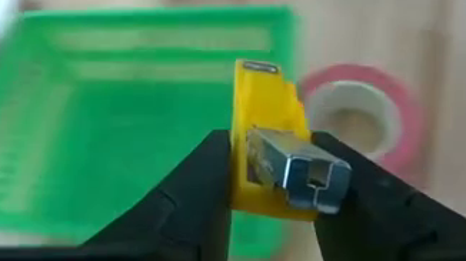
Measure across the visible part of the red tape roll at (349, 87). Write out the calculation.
Physical span ≈ 5.9 cm
Edges: (306, 78), (419, 140)
Span in pixels = √((419 − 306)² + (140 − 78)²) = 129 px
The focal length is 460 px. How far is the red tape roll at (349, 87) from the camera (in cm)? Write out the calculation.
Depth = focal length × physical span ÷ span in pixels = 460 × 5.9 ÷ 129 = 21.0 cm
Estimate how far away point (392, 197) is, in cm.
7.2
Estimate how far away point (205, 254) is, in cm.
6.5
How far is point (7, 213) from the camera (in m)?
0.231
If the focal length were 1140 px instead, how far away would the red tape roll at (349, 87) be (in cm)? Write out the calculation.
Depth = focal length × physical span ÷ span in pixels = 1140 × 5.9 ÷ 129 = 52.1 cm
